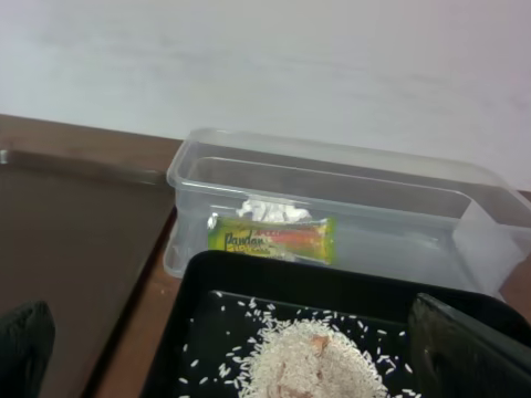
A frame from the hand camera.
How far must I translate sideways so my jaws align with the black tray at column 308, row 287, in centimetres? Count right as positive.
7.2
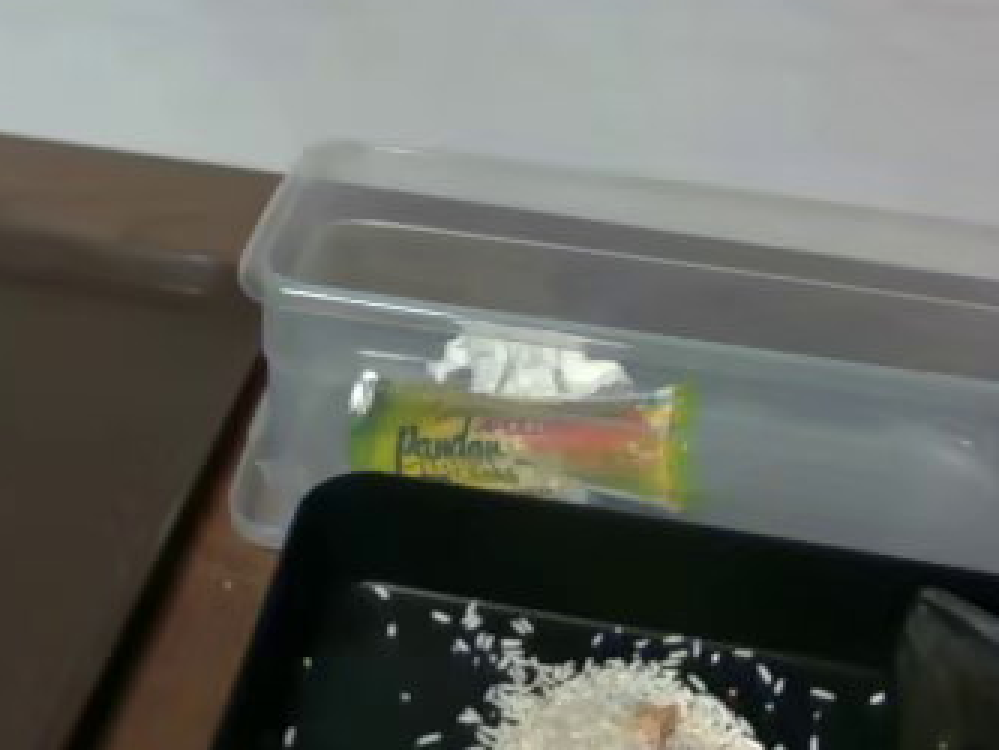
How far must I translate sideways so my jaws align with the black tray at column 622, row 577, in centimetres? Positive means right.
7.2
